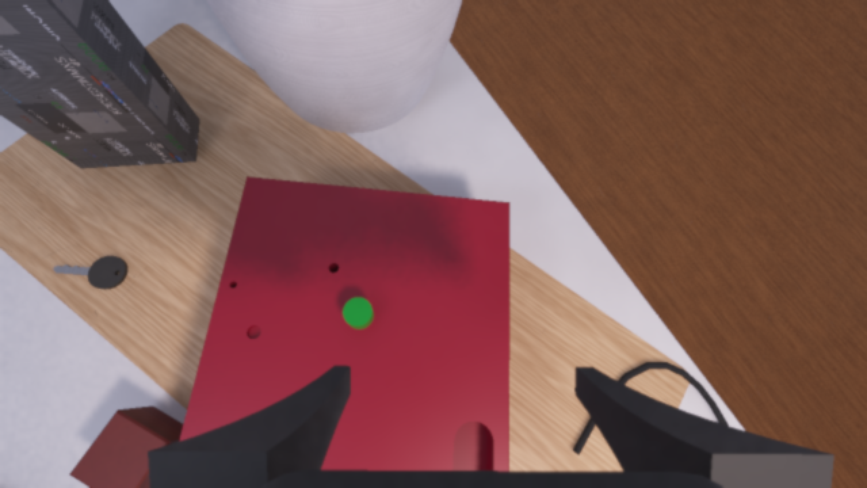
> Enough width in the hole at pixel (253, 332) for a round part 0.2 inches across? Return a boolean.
True
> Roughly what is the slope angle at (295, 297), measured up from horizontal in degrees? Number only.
0
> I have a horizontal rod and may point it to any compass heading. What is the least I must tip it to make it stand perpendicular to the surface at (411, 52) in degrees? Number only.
5
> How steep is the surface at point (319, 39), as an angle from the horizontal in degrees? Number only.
88
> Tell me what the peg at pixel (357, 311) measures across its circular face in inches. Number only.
0.7
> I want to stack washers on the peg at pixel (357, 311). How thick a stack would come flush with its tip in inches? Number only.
0.6
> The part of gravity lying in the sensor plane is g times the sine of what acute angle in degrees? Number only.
20
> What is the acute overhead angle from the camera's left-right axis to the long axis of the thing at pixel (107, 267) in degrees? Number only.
15
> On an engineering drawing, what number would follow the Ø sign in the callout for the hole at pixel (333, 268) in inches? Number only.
0.3
